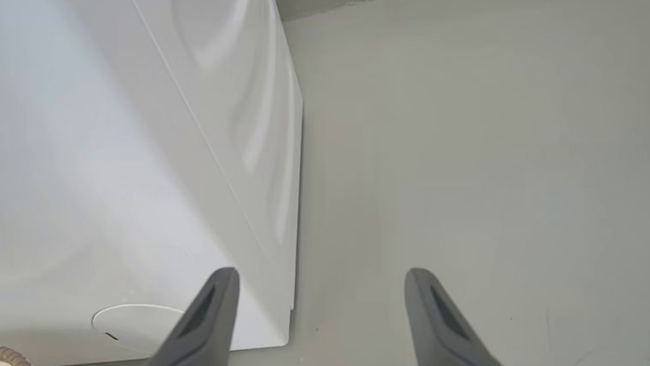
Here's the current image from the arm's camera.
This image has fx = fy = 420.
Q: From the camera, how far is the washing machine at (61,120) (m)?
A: Around 0.185 meters.
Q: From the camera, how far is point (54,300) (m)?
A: Around 0.307 meters.
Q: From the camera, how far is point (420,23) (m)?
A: Around 0.793 meters.
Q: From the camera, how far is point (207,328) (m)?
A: Around 0.079 meters.
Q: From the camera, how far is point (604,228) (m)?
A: Around 0.422 meters.
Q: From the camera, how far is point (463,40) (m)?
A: Around 0.726 meters.
